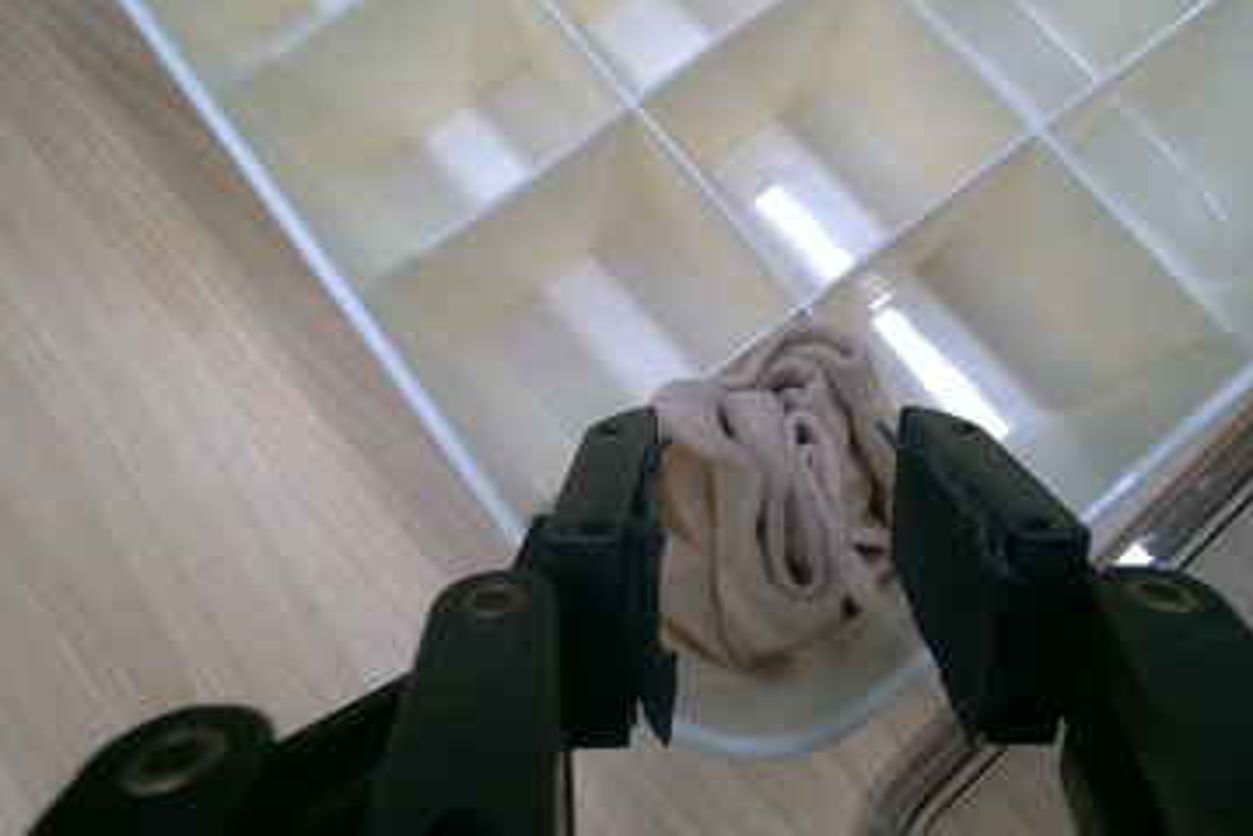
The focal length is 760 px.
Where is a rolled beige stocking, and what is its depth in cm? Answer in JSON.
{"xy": [778, 505], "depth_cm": 12.9}
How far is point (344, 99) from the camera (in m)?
0.184
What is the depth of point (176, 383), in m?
0.201
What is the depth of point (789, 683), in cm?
12.5
